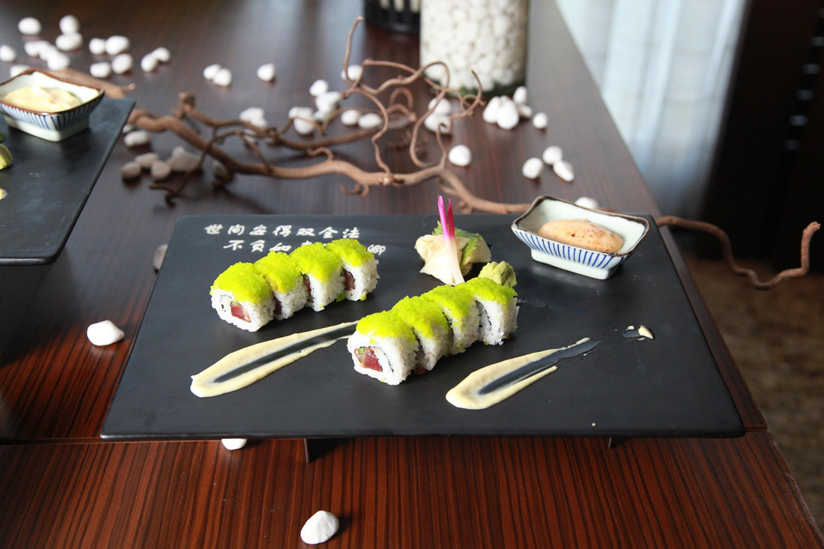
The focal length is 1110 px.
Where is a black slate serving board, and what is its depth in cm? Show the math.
Position in the image: (418, 402)
Edge pixels: (136, 343), (709, 353)
Span in the image = √((709 − 136)² + (353 − 343)²) = 573 px
Physical span ≈ 30.8 cm
Distance from the camera = focal length × physical span ÷ span in the image = 1110 × 30.8 ÷ 573 = 59.7 cm
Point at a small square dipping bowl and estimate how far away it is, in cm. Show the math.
Position in the image: (573, 252)
Edge pixels: (512, 226), (635, 246)
Span in the image = √((635 − 512)² + (246 − 226)²) = 125 px
Physical span ≈ 7.6 cm
Distance from the camera = focal length × physical span ÷ span in the image = 1110 × 7.6 ÷ 125 = 67.5 cm
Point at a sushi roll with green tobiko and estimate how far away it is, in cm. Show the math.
Position in the image: (383, 347)
Edge pixels: (363, 317), (404, 379)
Span in the image = √((404 − 363)² + (379 − 317)²) = 74 px
Physical span ≈ 3.9 cm
Distance from the camera = focal length × physical span ÷ span in the image = 1110 × 3.9 ÷ 74 = 58.5 cm
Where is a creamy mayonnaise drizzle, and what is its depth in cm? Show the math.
Position in the image: (264, 359)
Edge pixels: (190, 388), (356, 322)
Span in the image = √((356 − 190)² + (388 − 322)²) = 179 px
Physical span ≈ 9.6 cm
Distance from the camera = focal length × physical span ÷ span in the image = 1110 × 9.6 ÷ 179 = 59.5 cm
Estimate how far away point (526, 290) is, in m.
0.651
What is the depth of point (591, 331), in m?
0.619
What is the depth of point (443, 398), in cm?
57.1
